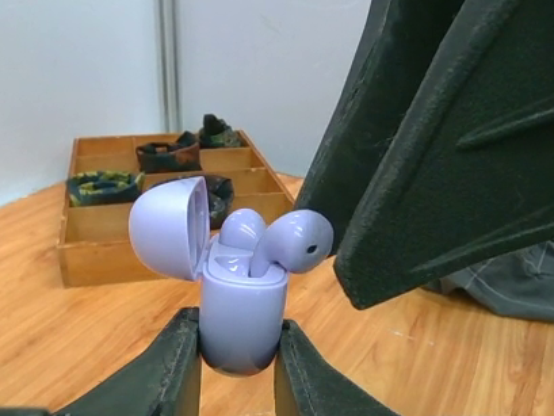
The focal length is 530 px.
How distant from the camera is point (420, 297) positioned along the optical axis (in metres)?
0.535

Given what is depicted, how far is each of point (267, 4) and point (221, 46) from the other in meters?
0.109

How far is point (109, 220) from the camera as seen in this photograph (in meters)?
0.586

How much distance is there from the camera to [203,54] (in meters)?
0.931

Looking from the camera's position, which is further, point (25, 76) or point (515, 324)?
point (25, 76)

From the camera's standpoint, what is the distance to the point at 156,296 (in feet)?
1.683

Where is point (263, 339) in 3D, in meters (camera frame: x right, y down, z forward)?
(-0.003, 0.029, 0.116)

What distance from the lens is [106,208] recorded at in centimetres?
58.2

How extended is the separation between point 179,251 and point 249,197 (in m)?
0.513

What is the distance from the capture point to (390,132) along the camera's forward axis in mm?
139

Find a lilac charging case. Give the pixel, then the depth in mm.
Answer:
(243,323), 114 mm

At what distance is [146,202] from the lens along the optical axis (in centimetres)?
12.1

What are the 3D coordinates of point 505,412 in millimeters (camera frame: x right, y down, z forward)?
(173, 154, 396)

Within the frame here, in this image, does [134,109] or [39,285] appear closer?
[39,285]

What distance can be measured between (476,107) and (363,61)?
47 mm

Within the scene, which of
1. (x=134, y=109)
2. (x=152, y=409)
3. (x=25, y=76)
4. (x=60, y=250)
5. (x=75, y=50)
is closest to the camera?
(x=152, y=409)

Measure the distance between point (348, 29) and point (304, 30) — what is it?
7.1cm

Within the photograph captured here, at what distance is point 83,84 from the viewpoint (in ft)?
2.648
